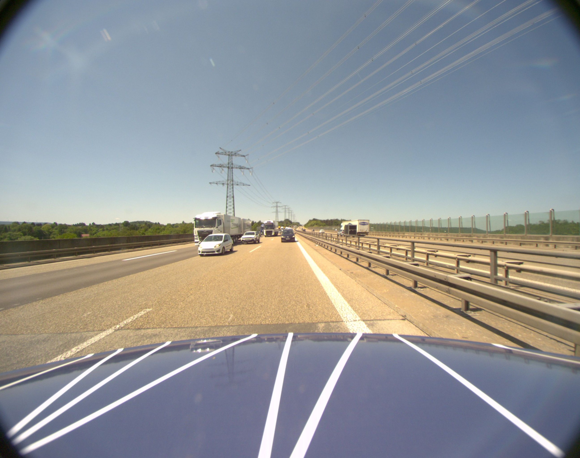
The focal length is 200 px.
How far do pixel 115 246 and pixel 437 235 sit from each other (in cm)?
4233

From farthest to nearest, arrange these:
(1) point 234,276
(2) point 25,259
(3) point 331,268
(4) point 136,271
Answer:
(2) point 25,259
(4) point 136,271
(3) point 331,268
(1) point 234,276

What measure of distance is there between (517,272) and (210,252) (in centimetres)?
1354

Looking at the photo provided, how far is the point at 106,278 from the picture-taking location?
822cm

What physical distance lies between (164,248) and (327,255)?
1944 centimetres

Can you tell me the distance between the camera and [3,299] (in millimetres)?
5855

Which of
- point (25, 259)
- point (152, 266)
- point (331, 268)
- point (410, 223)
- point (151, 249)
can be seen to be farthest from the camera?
point (410, 223)

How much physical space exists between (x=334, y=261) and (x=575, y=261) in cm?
1368

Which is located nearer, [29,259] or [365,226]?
[29,259]

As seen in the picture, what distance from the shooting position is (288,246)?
1969cm

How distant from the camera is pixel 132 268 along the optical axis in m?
10.3

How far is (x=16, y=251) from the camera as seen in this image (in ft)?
39.9

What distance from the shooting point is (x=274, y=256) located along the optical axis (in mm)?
13325

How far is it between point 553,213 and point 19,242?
41.6m

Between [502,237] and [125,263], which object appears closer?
[125,263]

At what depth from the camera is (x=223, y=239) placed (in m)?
14.6

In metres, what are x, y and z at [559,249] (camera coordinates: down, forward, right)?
(1.57, 17.72, 23.37)

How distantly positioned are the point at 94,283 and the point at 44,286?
1.49 meters

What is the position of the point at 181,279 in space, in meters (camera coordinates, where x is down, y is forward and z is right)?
(1.80, 7.56, -4.06)

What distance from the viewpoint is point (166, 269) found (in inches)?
390

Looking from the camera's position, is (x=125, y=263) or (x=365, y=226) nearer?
(x=125, y=263)

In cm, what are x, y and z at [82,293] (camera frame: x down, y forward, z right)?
(188, 613, -629)

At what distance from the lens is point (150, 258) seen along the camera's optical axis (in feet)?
46.1
